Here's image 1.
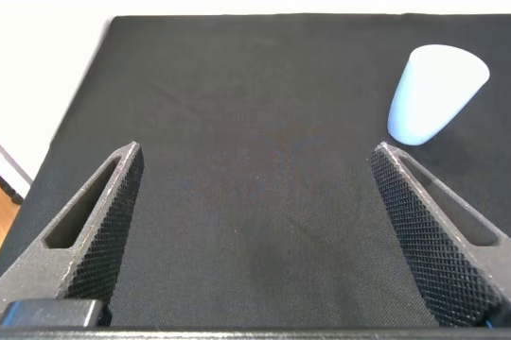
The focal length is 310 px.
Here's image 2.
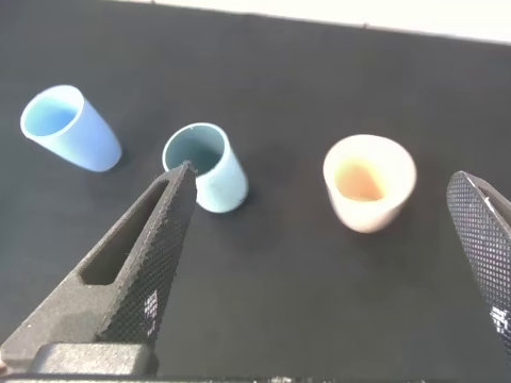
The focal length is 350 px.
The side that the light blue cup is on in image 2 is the left.
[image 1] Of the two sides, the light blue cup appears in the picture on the right.
